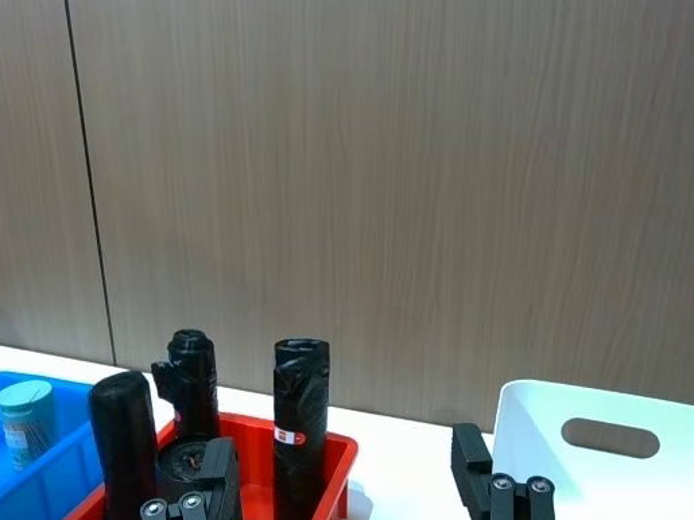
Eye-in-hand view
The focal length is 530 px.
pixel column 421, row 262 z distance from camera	0.574 metres.
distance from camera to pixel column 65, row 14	0.610 metres.
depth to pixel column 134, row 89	0.617 metres.
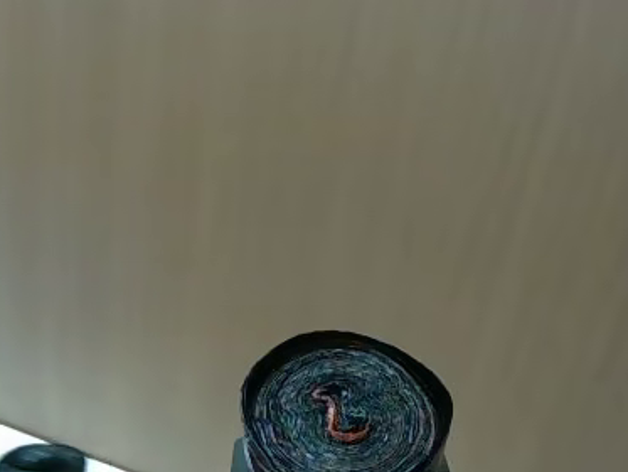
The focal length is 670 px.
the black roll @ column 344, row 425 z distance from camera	0.133 metres.
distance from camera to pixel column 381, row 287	0.441 metres.
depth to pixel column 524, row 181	0.389 metres.
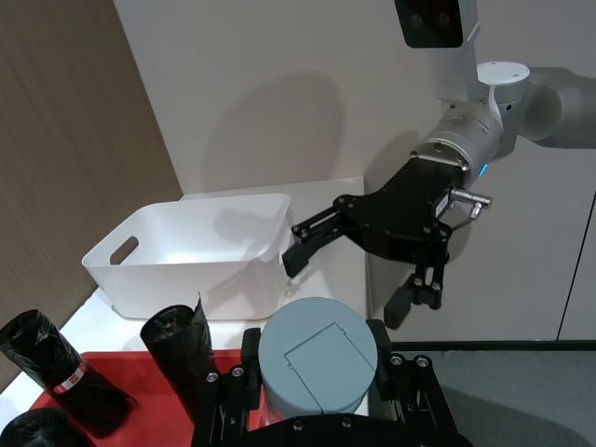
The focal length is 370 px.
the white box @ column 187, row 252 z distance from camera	0.724 metres.
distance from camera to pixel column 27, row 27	0.577 metres.
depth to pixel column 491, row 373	1.151 metres.
